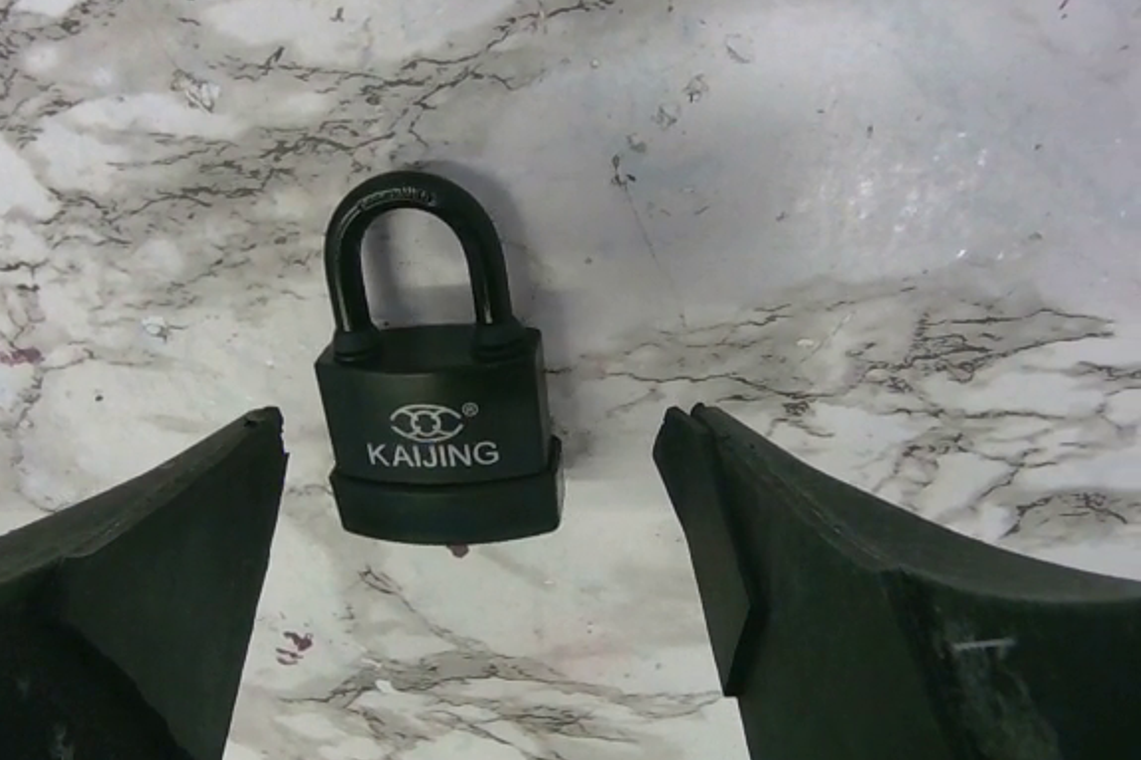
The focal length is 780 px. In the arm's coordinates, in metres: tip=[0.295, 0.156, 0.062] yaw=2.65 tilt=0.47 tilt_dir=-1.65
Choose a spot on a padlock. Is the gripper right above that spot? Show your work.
Padlock: at (439, 425)
Where the gripper would land: (510, 363)
Error right in the picture: about -0.016 m
Error up in the picture: about -0.015 m
Picture right, in the arm's axes = (cos(yaw), sin(yaw)) = (cos(2.65), sin(2.65)) = (-0.882, 0.472)
Picture up, in the arm's axes = (-sin(yaw), cos(yaw)) = (-0.472, -0.882)
Move = error right * picture right + error up * picture up = -0.016 * (-0.882, 0.472) + (-0.015) * (-0.472, -0.882) = (0.021, 0.006) m
New position = tip + move = (0.295, 0.156) + (0.021, 0.006) = (0.316, 0.162) m
Distance to move = sqrt(0.021^2 + 0.006^2) = 0.022 m
Lined up (within 0.02 m)? 0.022 >= 0.02, so no
